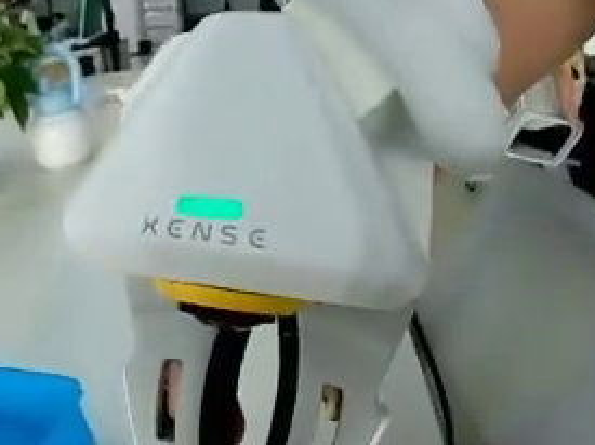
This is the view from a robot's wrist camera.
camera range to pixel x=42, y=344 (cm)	34.2
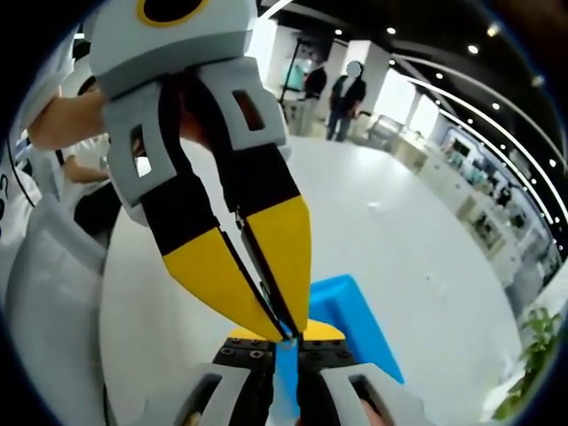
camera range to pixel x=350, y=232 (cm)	36.2
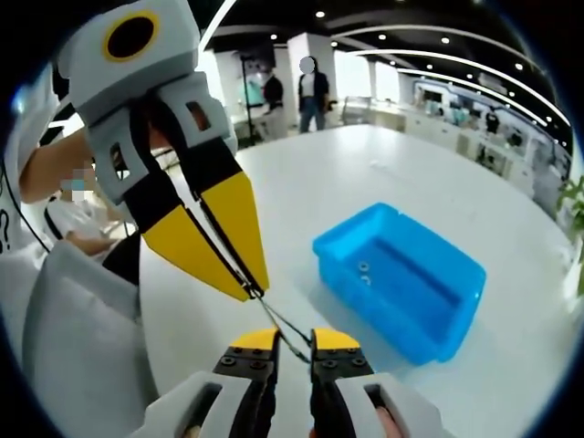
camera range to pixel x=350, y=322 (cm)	17.9
